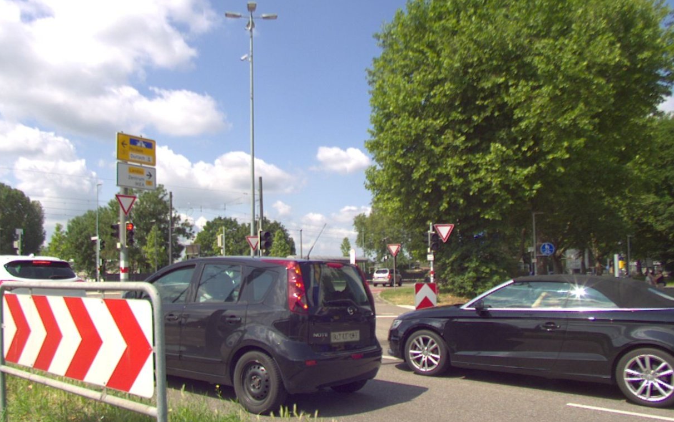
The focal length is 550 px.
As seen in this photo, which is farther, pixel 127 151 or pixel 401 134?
pixel 401 134

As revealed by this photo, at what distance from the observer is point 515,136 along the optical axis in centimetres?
2685

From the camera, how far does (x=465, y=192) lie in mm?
27029

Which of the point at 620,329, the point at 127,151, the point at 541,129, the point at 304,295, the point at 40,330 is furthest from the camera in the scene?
the point at 541,129

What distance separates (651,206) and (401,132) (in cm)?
4670

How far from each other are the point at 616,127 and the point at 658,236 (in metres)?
48.4

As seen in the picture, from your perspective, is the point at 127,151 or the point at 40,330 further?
the point at 127,151

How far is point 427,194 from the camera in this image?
3036 cm

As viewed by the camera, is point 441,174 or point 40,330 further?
point 441,174

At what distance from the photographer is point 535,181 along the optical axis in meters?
26.0

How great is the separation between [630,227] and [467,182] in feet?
140

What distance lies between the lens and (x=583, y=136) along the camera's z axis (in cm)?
2336

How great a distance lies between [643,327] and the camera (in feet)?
20.7

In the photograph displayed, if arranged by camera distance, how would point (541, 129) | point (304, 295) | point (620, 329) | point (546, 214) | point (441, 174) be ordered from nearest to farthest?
point (304, 295) < point (620, 329) < point (541, 129) < point (441, 174) < point (546, 214)

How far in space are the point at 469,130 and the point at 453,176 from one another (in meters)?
2.40

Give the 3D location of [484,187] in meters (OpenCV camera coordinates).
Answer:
(6.97, -1.02, 27.63)

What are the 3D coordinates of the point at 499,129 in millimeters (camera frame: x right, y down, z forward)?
(7320, -3551, 26704)

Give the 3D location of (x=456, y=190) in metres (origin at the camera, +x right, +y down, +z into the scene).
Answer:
(5.50, -0.89, 26.75)

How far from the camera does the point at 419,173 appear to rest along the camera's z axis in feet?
87.4

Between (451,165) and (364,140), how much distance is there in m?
4.37

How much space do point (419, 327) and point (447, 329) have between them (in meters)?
0.49

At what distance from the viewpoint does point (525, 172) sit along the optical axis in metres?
25.4

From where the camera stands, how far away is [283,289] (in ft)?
16.7
